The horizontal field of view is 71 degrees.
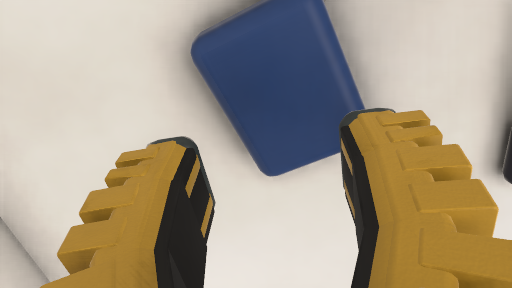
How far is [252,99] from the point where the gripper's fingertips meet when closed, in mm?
53

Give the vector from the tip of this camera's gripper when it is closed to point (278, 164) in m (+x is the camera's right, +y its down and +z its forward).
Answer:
(0.006, -0.002, 0.060)

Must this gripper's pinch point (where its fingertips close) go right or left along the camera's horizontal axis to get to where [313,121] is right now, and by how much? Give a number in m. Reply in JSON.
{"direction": "right", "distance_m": 0.021}

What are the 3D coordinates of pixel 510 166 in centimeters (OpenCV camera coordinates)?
(13.2, 1.2, 18.8)

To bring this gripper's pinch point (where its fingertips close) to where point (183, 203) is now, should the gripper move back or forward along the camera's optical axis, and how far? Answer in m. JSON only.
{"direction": "back", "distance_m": 0.018}

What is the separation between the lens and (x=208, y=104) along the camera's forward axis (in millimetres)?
186

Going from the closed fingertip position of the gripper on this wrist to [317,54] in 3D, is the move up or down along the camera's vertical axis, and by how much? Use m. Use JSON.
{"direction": "up", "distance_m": 0.048}

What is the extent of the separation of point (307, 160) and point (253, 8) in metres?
0.074

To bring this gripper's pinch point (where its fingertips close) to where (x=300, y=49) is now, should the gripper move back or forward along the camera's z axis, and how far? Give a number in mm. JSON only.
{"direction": "forward", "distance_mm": 29}

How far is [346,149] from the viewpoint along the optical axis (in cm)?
10.5

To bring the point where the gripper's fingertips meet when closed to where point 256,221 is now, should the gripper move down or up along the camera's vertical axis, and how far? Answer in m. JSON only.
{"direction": "down", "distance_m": 0.037}

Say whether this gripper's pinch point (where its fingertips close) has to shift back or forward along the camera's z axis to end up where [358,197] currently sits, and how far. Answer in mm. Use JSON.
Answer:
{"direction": "back", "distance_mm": 33}

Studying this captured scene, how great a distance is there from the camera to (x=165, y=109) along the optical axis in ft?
0.618

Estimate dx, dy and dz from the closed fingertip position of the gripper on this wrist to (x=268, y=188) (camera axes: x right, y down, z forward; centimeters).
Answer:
(0.2, 1.4, 9.7)

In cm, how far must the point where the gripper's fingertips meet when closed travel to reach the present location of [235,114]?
5.5

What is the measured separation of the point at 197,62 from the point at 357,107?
0.239 feet

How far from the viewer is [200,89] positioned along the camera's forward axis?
0.182m

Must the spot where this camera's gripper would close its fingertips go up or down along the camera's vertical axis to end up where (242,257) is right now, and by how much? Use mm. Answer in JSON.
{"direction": "down", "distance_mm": 66}

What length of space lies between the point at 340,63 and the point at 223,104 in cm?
5.3

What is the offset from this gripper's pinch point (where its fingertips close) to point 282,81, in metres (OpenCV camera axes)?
(0.006, -0.039, 0.037)
